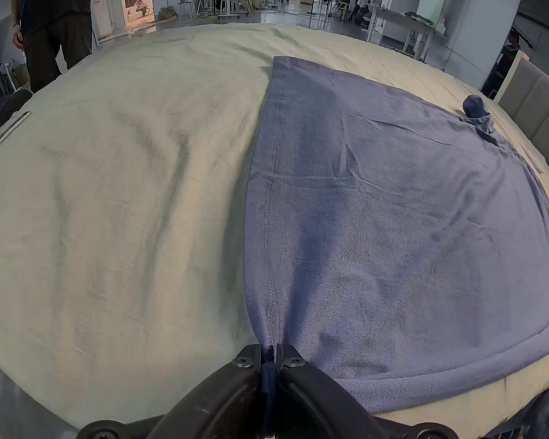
nearer the camera, the surface at x=200, y=56 or the surface at x=303, y=94 = The surface at x=303, y=94
range offset the surface at x=283, y=98 behind the surface at x=433, y=326 = 132 millimeters
3D dist the surface at x=200, y=56 to the surface at x=362, y=118 = 357 millimeters
Euclidean distance the surface at x=283, y=98 to the surface at x=303, y=94 = 32 millimeters
